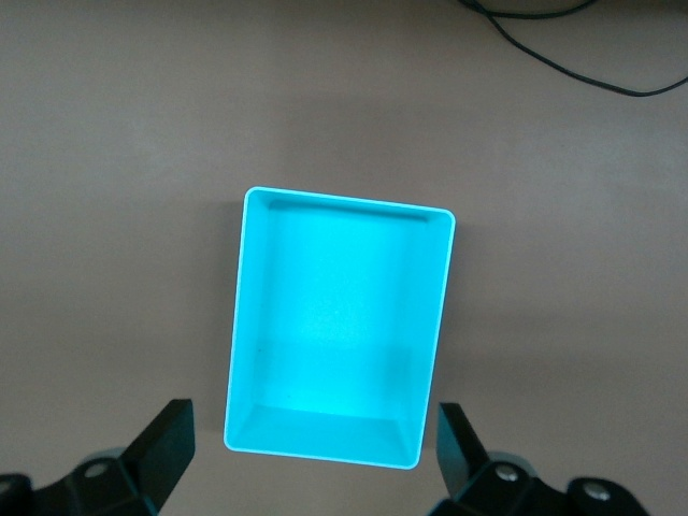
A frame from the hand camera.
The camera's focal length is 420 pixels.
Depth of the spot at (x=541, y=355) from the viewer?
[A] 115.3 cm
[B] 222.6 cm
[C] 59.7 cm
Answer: C
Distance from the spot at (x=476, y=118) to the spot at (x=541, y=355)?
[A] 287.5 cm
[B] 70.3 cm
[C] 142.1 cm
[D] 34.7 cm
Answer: D
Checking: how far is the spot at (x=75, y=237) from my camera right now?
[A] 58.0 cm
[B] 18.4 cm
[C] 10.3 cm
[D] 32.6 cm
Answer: A
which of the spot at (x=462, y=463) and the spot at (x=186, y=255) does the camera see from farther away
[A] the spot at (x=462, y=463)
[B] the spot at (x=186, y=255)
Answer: B
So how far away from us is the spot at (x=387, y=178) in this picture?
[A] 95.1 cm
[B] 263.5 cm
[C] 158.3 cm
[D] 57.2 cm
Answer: D
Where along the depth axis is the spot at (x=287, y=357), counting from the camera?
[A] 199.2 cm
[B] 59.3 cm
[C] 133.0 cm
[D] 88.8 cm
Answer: B
